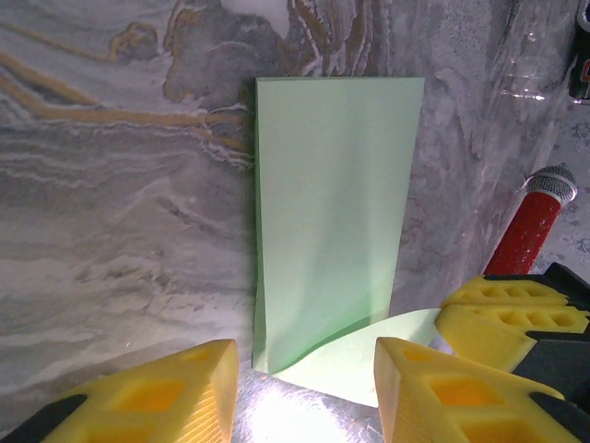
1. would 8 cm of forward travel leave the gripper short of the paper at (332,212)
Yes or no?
No.
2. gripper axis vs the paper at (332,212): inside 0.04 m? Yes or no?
Yes.
